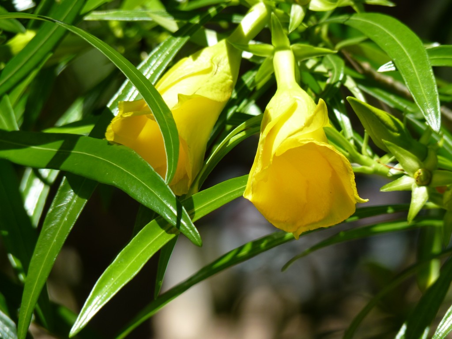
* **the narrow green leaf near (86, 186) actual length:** 0.118 m
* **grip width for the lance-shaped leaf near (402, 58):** 0.011 m
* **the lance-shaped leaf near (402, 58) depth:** 0.214 m
